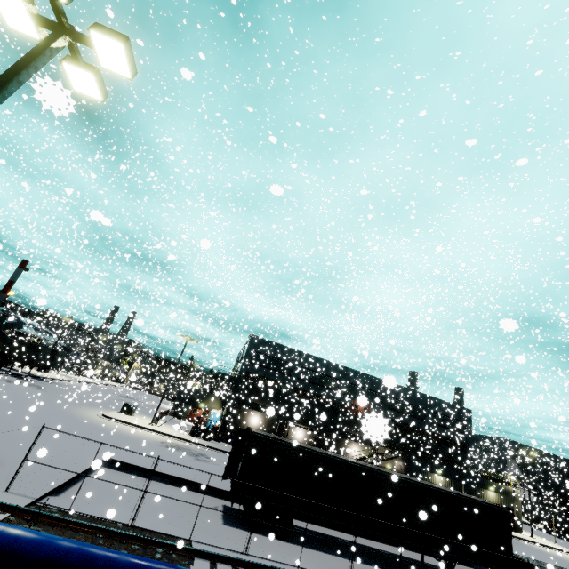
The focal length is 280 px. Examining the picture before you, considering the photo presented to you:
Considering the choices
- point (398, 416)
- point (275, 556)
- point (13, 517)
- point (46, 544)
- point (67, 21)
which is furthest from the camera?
point (398, 416)

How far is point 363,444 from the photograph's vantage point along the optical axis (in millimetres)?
39812

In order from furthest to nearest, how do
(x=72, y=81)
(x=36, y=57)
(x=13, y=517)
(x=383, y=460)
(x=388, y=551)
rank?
(x=383, y=460) > (x=388, y=551) > (x=13, y=517) > (x=72, y=81) > (x=36, y=57)

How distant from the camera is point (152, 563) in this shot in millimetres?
2605

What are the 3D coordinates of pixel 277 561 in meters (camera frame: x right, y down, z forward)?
(-0.24, 10.08, 10.36)

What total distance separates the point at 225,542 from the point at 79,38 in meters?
15.5

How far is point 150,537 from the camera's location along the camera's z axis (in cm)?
878

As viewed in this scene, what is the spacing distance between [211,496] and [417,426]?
41.9 meters

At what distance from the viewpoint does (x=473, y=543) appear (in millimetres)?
14938

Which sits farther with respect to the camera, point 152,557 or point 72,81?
point 152,557

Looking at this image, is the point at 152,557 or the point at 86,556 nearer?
the point at 86,556

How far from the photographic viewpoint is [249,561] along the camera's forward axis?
916 cm

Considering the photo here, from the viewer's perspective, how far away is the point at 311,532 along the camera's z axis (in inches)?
616

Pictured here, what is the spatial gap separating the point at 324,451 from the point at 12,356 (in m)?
42.6

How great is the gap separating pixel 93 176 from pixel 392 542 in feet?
83.7

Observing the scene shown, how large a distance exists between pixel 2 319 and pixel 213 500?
13603mm

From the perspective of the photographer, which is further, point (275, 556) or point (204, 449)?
point (204, 449)

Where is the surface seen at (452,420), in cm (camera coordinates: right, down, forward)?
(2900, 2334, 4897)

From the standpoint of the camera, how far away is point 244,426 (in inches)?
1610

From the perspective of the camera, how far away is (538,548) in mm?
31281

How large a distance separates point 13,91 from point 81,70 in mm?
1718

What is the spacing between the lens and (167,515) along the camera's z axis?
484 inches

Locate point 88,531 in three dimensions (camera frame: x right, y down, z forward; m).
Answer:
(-5.81, 7.31, 8.43)
